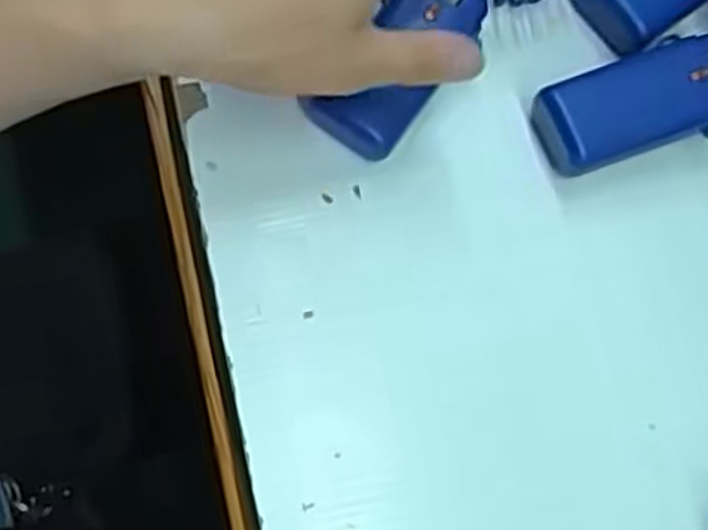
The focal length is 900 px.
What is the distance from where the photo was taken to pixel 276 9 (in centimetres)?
33.6

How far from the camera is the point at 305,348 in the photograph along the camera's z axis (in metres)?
0.408

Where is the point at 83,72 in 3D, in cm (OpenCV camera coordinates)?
(-10.5, -7.5, 33.9)

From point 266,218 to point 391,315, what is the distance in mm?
72

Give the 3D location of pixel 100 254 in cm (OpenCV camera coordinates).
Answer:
(-17.4, -0.7, 59.9)

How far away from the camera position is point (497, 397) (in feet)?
1.371

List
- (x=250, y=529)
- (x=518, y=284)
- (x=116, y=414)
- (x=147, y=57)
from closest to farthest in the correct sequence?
1. (x=147, y=57)
2. (x=250, y=529)
3. (x=518, y=284)
4. (x=116, y=414)

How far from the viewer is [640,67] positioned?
44.0cm

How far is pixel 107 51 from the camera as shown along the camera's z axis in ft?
1.088

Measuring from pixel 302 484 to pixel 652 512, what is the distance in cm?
15.1

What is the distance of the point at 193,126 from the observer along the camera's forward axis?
1.384 ft

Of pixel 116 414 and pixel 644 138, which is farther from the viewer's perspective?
pixel 116 414

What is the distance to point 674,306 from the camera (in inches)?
17.60

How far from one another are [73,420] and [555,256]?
313mm

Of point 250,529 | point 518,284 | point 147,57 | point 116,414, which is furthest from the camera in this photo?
point 116,414

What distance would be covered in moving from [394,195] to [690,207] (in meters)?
0.143

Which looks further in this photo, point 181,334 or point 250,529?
point 181,334

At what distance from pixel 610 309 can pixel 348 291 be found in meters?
0.121

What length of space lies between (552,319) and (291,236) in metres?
0.125

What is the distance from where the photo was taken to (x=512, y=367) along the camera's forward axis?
0.422 m

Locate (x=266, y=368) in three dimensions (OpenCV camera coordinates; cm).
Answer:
(-4.0, 4.6, 40.2)

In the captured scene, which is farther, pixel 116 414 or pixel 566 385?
pixel 116 414

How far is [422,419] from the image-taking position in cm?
40.9
